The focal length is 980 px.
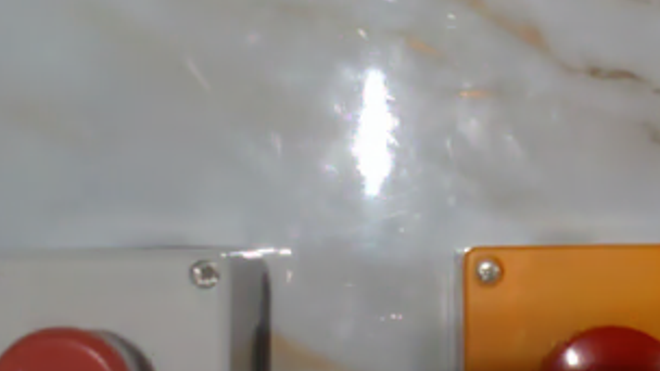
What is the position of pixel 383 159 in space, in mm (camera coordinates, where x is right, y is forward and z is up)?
(18, 330, 9)

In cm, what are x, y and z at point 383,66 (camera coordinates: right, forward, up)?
(1.8, 33.2, 4.0)

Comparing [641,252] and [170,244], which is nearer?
[641,252]

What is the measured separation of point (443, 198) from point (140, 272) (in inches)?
4.32

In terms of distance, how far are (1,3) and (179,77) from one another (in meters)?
0.065

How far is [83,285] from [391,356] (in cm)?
10.9

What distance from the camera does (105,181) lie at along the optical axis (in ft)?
1.104

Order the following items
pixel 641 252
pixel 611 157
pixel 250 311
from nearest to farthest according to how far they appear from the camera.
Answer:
pixel 641 252 → pixel 250 311 → pixel 611 157

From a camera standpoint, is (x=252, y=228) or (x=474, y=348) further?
(x=252, y=228)

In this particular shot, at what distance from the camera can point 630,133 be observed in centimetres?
32.4

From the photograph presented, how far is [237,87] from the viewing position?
0.335m

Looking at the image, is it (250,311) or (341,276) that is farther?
(341,276)

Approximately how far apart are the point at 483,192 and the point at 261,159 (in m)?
0.075

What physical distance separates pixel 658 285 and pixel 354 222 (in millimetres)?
108

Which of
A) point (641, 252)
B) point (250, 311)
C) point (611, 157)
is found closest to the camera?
point (641, 252)

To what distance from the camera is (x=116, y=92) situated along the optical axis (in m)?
0.338

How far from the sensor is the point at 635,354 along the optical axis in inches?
9.24

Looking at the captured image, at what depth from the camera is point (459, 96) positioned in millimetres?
329

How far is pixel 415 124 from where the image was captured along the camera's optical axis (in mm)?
330

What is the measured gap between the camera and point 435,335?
32.4cm

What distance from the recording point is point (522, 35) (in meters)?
0.329

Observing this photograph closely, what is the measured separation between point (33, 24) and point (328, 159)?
0.357ft

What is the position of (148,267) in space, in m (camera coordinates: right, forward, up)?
(-0.048, 0.265, -0.022)
